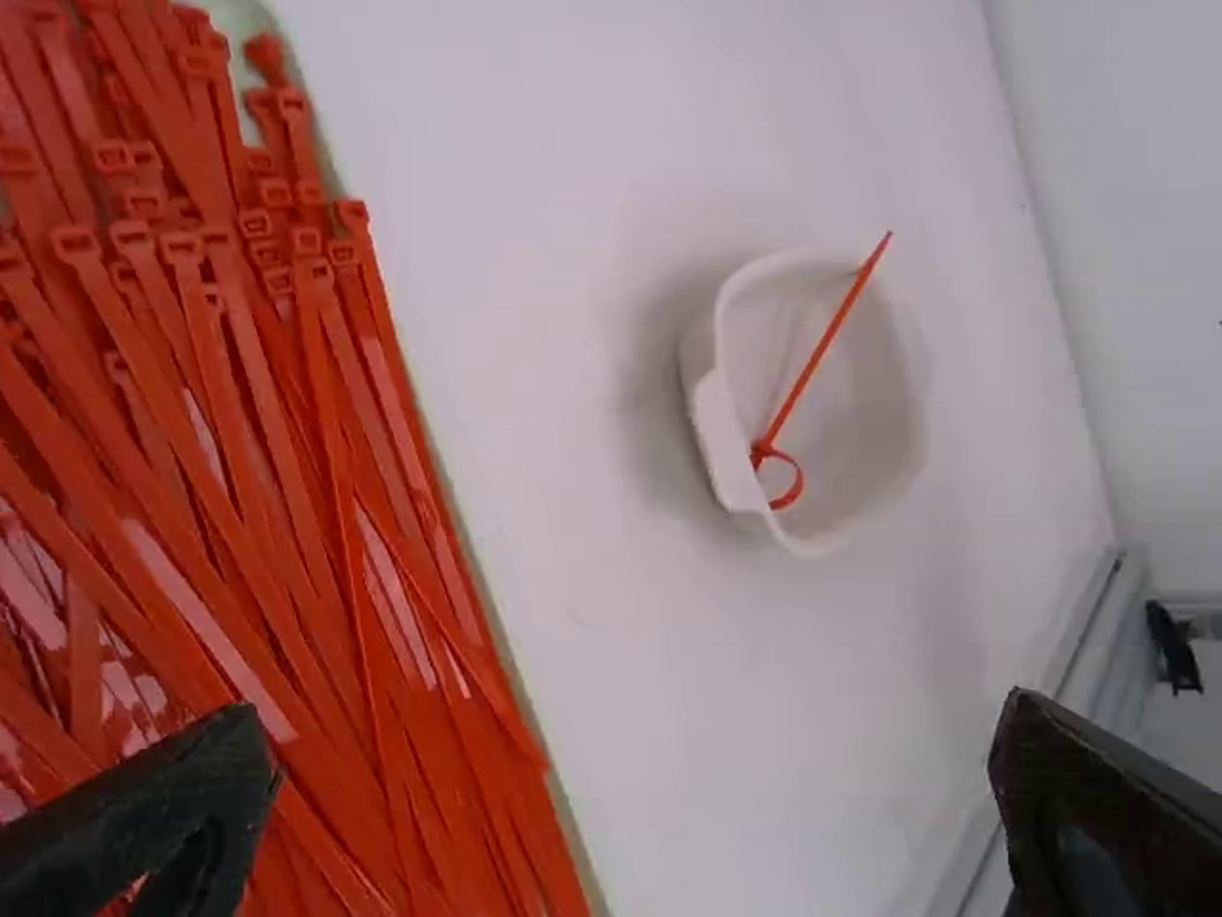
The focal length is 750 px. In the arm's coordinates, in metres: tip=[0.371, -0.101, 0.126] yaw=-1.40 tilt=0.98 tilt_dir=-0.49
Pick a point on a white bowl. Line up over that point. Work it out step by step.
White bowl: at (854, 430)
Going straight down, the gripper lands at: (251, 697)
Error right in the picture ~ 0.332 m
Error up in the picture ~ 0.148 m
Picture right, in the arm's axes = (cos(yaw), sin(yaw)) = (cos(-1.40), sin(-1.40)) = (0.170, -0.985)
Picture up, in the arm's axes = (-sin(yaw), cos(yaw)) = (0.985, 0.170)
Move = error right * picture right + error up * picture up = 0.332 * (0.170, -0.985) + 0.148 * (0.985, 0.170) = (0.202, -0.302) m
Target = tip + move = (0.371, -0.101) + (0.202, -0.302) = (0.573, -0.403) m
Length of the move = sqrt(0.202**2 + (-0.302)**2) = 0.363 m
Lined up already (within 0.02 m)? 0.363 >= 0.02, so no
